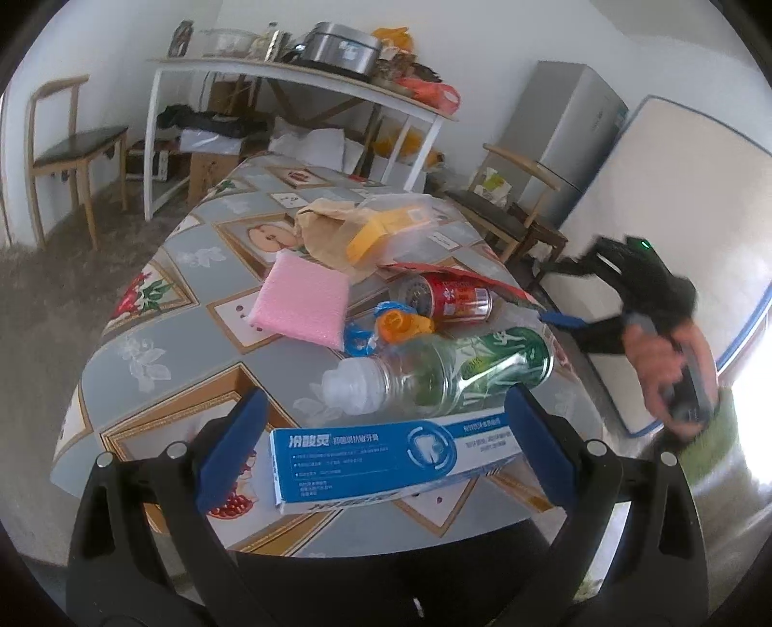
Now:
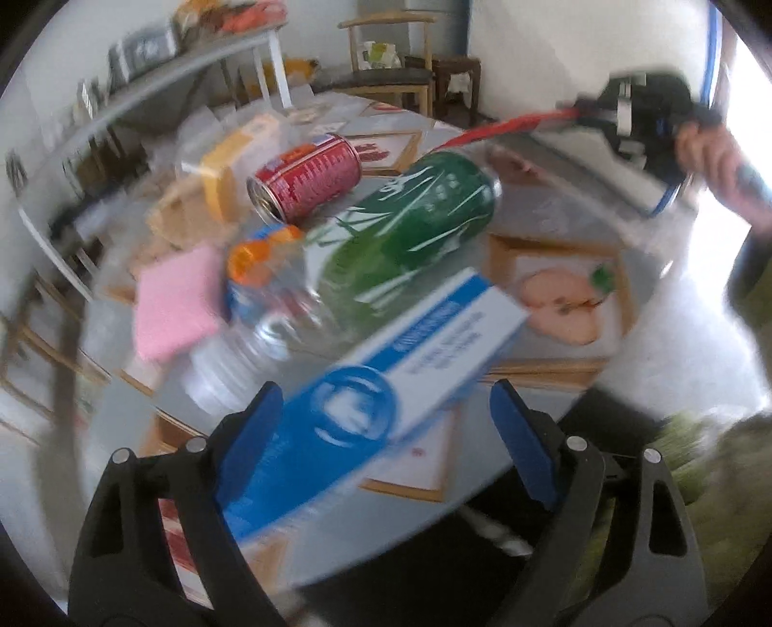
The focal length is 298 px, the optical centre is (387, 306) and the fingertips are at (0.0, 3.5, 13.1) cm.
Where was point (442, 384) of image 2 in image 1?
[479, 461]
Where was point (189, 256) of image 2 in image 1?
[329, 274]
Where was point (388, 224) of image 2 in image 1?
[495, 362]
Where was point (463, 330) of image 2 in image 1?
[499, 437]
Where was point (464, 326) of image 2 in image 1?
[500, 435]
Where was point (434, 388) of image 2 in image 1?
[475, 460]
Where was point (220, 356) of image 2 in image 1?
[372, 373]
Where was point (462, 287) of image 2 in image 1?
[505, 414]
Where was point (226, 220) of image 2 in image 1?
[355, 263]
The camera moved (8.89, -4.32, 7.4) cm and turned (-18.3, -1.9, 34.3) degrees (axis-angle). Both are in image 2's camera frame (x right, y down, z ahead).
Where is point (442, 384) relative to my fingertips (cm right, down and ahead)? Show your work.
In image 1: (479, 461)
Lens distortion: too large to triangulate
Estimated depth: about 13.4 cm
Right of the camera: about 2.6 cm
Down from the camera: about 3.7 cm
Offset = (right, down, depth) - fingertips = (2.6, 3.7, 13.4) - (0.0, 3.5, 13.1) = (2.6, 0.2, 0.3) cm
Between the fingers? maybe
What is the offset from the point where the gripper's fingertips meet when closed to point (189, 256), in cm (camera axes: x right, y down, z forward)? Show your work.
In image 1: (329, 274)
Lens distortion: too large to triangulate
Estimated depth: about 21.9 cm
Right of the camera: about -17.6 cm
Down from the camera: about -4.5 cm
Offset = (right, down, depth) - fingertips = (-17.6, -4.5, 21.9) - (0.0, 3.5, 13.1) = (-17.6, -8.0, 8.8) cm
Between the fingers? no
